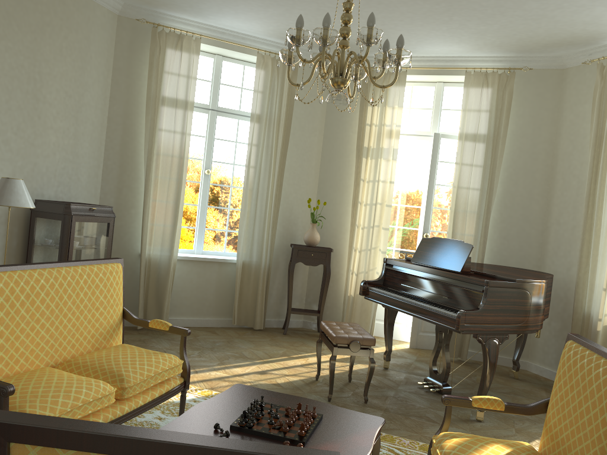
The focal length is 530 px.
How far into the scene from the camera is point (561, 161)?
5.93 meters

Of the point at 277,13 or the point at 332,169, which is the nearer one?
the point at 277,13

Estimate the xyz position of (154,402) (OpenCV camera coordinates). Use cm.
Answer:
(-85, 100, 299)

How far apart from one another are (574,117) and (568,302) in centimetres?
204

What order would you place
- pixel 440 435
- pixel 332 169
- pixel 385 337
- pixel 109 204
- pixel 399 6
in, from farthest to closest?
pixel 332 169
pixel 109 204
pixel 385 337
pixel 399 6
pixel 440 435

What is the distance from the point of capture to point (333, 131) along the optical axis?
6943 millimetres

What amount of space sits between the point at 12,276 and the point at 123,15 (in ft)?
13.5

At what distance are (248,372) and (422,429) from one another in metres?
1.68

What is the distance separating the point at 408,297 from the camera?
4887mm

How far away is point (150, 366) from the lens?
3.01 m

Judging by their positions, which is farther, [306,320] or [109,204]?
[306,320]

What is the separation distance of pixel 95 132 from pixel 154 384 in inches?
143

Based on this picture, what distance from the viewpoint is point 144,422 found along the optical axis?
3.54 meters

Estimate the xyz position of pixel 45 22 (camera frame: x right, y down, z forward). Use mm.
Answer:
(-2434, -1937, 4957)

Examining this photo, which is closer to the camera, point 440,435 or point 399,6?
point 440,435

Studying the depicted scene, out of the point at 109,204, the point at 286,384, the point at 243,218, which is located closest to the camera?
the point at 286,384

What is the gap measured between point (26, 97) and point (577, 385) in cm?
493

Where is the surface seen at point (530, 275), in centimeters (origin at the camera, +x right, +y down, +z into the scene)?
(212, 44, 489)

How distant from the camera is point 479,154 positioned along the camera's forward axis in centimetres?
616

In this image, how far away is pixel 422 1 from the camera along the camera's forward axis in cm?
488

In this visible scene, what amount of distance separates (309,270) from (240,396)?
13.8 feet

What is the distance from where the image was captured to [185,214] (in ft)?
21.7

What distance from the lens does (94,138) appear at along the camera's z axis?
18.7 ft
